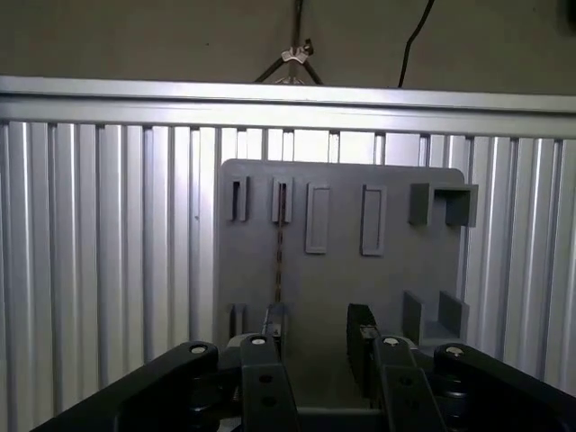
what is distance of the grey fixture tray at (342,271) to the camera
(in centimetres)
Approx. 30.4 centimeters.
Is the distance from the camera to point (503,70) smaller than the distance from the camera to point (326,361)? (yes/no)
No.
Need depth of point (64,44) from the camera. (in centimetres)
Approx. 103.6 centimeters.
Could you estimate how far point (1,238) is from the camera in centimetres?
Approx. 30.1 centimeters.
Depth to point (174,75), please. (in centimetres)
Approx. 104.0 centimeters.
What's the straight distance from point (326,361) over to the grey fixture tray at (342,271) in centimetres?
Approx. 8.1 centimeters.
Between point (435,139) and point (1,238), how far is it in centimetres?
Approx. 38.3 centimeters.
